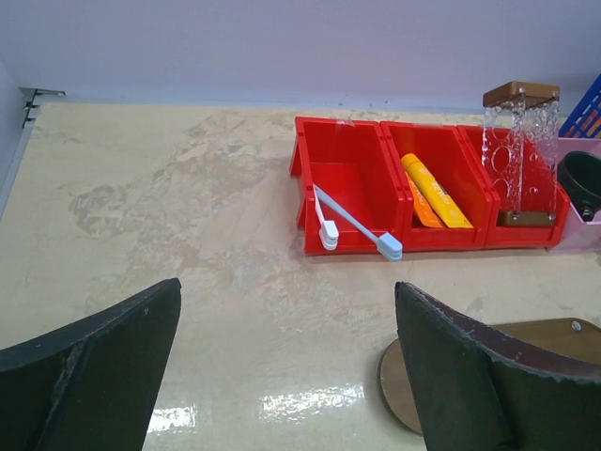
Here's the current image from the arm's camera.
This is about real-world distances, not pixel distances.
The point at x=394, y=326 and the point at x=551, y=299 are 9.3 inches apart.
Between the point at x=350, y=180 and the point at x=372, y=437, the one lying at greater depth is the point at x=350, y=180.
Measured from the camera, the point at x=551, y=299 is 19.2 inches away.
Between the point at x=394, y=326 and the point at x=448, y=163, the greater distance from the camera belongs to the point at x=448, y=163.
The camera sees the point at x=534, y=338 at a depth of 16.5 inches.
The point at x=583, y=190 sits 19.3 inches from the camera.
From the point at x=448, y=163 to the point at x=372, y=437 it is 14.9 inches.
